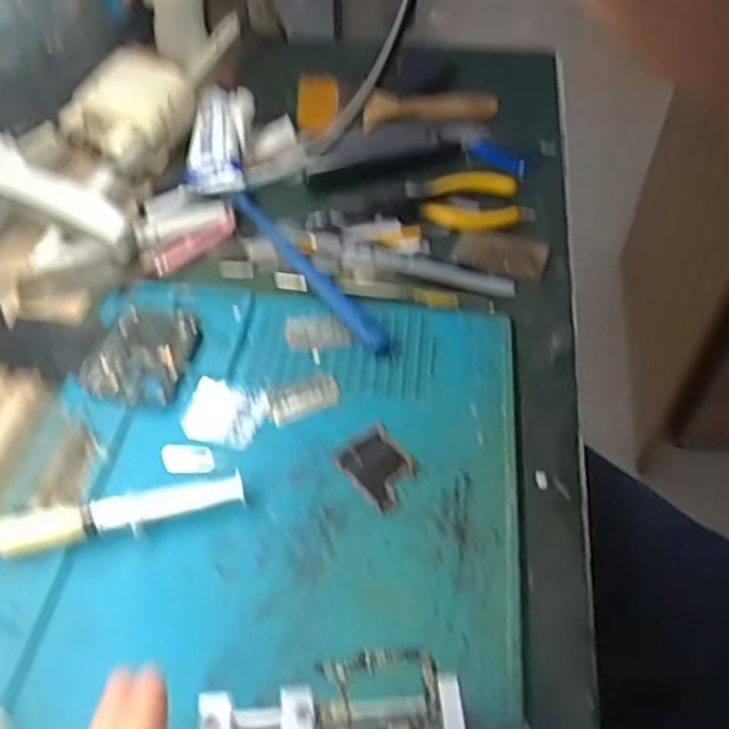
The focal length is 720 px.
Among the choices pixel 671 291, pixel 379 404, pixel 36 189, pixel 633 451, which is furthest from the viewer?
pixel 633 451

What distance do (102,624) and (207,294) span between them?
206mm

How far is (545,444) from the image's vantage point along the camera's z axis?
376mm

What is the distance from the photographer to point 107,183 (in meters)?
0.52

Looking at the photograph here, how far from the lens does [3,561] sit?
0.33 m

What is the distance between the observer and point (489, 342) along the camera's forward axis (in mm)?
422

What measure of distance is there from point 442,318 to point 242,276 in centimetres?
13.8

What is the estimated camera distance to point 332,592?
32.9 centimetres

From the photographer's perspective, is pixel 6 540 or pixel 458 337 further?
pixel 458 337

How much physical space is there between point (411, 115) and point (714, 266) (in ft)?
2.14

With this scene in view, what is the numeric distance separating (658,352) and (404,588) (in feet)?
3.07

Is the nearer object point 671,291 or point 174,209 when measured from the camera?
point 174,209

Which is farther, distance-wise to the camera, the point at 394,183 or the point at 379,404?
the point at 394,183

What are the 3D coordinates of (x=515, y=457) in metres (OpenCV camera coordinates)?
(0.078, 0.048, 0.371)

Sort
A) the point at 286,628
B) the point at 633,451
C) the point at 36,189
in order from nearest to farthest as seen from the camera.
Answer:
the point at 286,628, the point at 36,189, the point at 633,451

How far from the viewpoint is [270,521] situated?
1.150 feet

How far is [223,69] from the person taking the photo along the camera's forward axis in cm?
63.0

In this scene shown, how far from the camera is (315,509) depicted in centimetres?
35.4

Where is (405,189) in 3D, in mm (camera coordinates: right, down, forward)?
(30, -126, 523)

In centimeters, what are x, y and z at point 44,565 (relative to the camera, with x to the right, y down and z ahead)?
(-14.6, 9.2, 33.0)

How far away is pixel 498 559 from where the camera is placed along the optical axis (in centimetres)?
33.5

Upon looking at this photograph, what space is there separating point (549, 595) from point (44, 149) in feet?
1.50

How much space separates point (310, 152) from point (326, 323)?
183 millimetres
